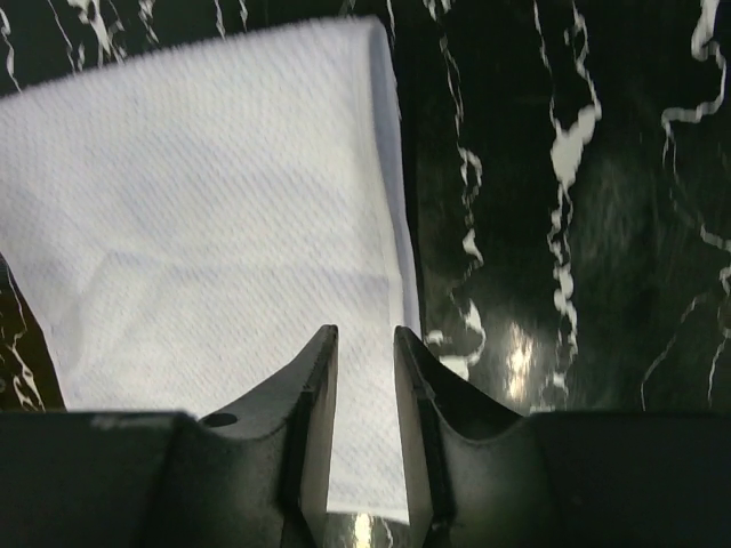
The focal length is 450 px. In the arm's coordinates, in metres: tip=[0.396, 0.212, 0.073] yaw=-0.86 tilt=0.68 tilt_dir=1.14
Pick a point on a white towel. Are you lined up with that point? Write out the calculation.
White towel: pixel (201, 210)
Where the gripper would land if lowered straight down: (405, 292)
Error right in the picture ≈ -0.102 m
Error up in the picture ≈ 0.034 m
Picture right, in the arm's axes = (cos(yaw), sin(yaw)) = (cos(-0.86), sin(-0.86)) = (0.652, -0.758)
Picture up, in the arm's axes = (-sin(yaw), cos(yaw)) = (0.758, 0.652)
Move = error right × picture right + error up × picture up = -0.102 × (0.652, -0.758) + 0.034 × (0.758, 0.652) = (-0.041, 0.099) m
Goal = tip + move = (0.396, 0.212) + (-0.041, 0.099) = (0.355, 0.311) m
Distance to move = √((-0.041)² + 0.099²) = 0.107 m
Lined up (within 0.02 m)? 0.107 ≥ 0.02, so no
